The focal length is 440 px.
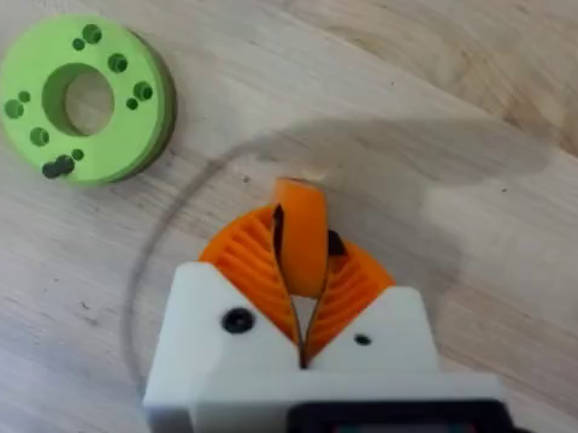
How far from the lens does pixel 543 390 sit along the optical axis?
10.38 inches

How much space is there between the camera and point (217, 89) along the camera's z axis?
0.245 meters

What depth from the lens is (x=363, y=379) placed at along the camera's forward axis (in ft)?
0.378

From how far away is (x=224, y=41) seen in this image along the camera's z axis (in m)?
0.242

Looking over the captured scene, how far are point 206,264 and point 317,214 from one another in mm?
51

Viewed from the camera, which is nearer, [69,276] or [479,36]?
[479,36]

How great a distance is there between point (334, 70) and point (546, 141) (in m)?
0.126

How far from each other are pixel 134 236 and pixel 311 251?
125 mm

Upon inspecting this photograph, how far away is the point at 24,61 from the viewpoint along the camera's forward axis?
0.744 feet

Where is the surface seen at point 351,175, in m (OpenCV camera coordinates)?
(0.035, -0.024, 0.249)

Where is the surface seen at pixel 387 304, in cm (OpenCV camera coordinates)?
(3.4, 3.1, 15.5)

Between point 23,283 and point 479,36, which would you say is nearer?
point 479,36

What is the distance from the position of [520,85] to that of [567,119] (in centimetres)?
3.3

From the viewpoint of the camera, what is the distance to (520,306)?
0.844ft

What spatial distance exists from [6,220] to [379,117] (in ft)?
0.730

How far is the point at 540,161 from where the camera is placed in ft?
0.807

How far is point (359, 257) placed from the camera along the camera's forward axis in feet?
0.576

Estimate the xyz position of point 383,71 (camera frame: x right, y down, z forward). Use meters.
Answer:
(0.052, -0.080, 0.242)

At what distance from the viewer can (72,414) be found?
0.894ft

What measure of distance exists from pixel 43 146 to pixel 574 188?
0.292 metres
